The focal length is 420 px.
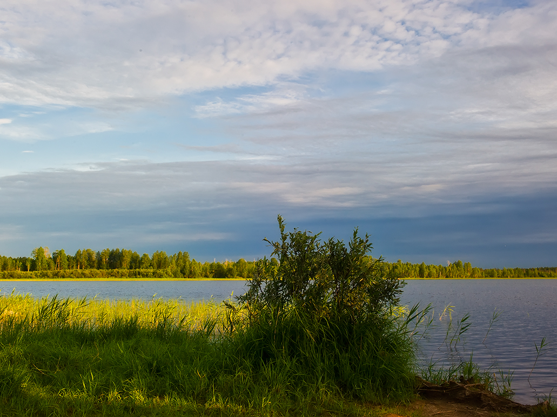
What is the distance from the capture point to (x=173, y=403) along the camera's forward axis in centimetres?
596

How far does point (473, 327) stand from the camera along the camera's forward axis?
2318 centimetres

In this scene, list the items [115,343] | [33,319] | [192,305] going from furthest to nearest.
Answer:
1. [192,305]
2. [33,319]
3. [115,343]

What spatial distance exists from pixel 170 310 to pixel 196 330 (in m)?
4.92

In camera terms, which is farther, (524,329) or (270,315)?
(524,329)

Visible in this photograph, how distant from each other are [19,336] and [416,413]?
7.47 meters

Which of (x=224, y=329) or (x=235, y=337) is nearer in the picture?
(x=235, y=337)

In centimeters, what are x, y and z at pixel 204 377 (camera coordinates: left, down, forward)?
(116, 267, 663)

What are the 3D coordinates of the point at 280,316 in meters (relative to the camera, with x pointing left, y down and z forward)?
(-0.03, 1.93, 7.54)

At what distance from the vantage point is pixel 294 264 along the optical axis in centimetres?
788

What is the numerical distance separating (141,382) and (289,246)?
3.40 metres

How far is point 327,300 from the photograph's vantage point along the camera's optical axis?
25.2ft

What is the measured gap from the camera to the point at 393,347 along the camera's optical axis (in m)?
7.30

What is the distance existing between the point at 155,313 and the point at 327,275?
6.67 meters

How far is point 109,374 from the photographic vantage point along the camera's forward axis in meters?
6.76

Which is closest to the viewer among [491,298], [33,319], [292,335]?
[292,335]

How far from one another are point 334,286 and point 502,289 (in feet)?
254

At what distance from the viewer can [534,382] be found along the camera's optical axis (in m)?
12.2

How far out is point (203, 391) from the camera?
6442 millimetres

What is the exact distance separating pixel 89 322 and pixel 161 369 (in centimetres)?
642

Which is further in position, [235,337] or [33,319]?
[33,319]

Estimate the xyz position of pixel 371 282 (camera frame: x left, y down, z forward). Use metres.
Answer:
(-1.66, 1.34, 7.56)

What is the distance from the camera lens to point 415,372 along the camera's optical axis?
7.86 metres
